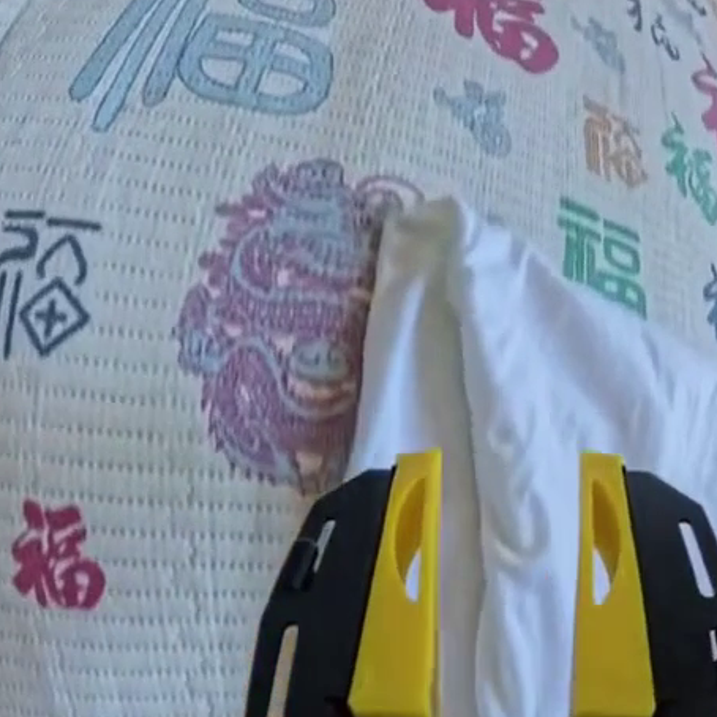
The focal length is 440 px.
Distance to the spot at pixel (x=408, y=147) exceeds distance to the spot at pixel (x=210, y=605) by how much? -> ~6 cm
From this vantage point, how far off is the spot at pixel (x=599, y=70)? -> ~34 cm
farther from camera: the spot at pixel (x=335, y=660) than the spot at pixel (x=359, y=450)? True or false? -> False
